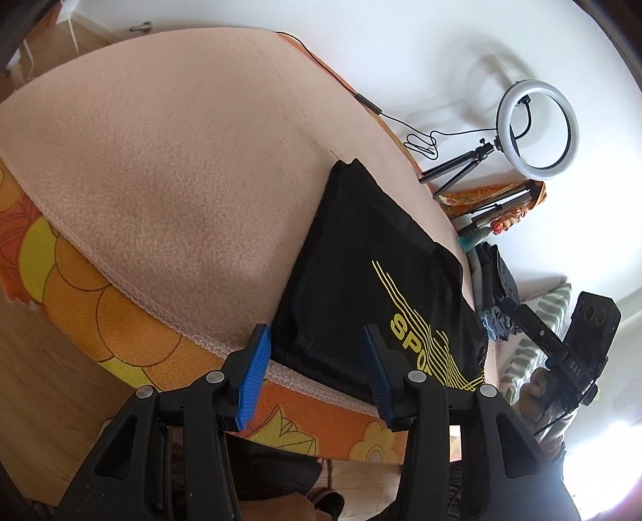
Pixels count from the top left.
viewer distance to the spot at pixel 439,390	6.6 centimetres
pink blanket position in the image	161,160
the spot at pixel 203,346 distance from viewpoint	10.2 centimetres
